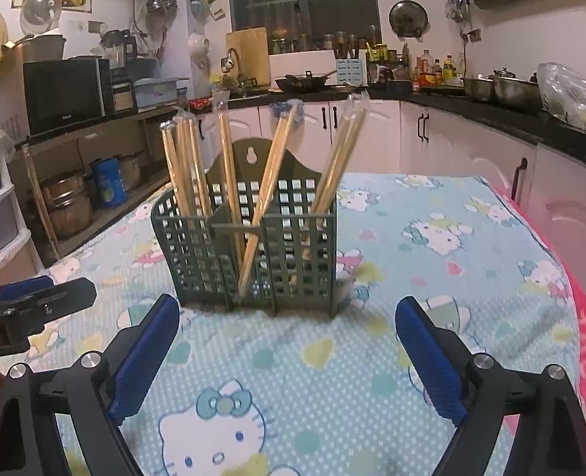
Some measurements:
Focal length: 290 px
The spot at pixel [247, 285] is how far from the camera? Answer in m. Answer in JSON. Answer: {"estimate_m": 0.287}
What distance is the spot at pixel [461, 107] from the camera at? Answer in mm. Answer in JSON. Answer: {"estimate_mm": 703}
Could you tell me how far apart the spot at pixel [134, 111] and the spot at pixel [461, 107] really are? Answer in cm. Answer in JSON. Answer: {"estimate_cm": 131.0}
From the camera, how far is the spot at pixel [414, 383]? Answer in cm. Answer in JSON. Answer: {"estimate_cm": 19.8}
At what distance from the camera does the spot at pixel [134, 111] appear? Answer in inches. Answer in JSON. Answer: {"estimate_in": 43.7}
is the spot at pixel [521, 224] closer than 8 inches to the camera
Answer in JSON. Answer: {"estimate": false}
